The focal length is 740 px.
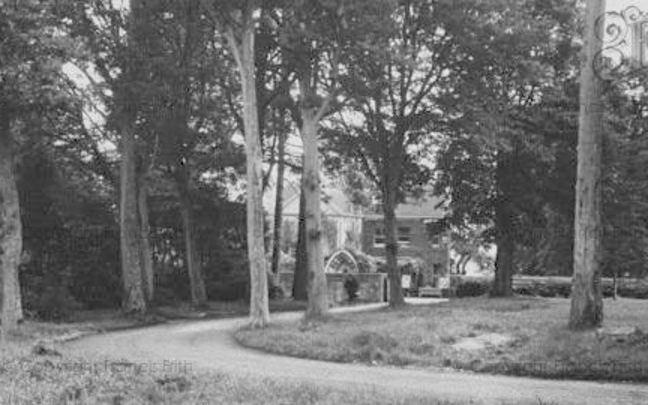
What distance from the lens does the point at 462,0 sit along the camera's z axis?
27.0m

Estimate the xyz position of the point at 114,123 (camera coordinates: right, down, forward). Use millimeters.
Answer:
(-8768, -3291, 31597)

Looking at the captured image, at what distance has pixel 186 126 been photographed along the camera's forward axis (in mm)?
33753

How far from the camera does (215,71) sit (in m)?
31.2

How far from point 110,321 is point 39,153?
412 inches

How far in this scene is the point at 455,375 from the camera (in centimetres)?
1289

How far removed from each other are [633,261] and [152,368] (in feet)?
136

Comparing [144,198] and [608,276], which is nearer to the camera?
[144,198]

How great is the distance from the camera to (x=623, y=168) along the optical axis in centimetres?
3672

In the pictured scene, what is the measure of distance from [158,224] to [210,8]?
69.2 ft

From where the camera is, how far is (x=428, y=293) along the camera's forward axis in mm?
56662

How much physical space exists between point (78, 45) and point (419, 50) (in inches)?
560

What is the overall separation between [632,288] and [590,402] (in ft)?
149

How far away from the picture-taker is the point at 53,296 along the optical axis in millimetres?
27535

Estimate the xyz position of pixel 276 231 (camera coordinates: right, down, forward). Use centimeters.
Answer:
(-271, 169, 4283)

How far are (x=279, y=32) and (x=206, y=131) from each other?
41.7 ft

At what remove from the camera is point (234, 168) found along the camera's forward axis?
126 ft

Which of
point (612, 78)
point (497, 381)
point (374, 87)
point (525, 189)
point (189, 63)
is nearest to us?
point (497, 381)

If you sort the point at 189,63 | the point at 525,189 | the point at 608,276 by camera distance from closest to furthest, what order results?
the point at 189,63 < the point at 525,189 < the point at 608,276

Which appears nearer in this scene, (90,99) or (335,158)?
(90,99)

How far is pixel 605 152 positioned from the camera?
35514 millimetres

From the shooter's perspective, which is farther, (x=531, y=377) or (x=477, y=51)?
(x=477, y=51)

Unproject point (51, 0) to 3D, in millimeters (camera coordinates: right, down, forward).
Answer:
(-7549, -5590, 21103)
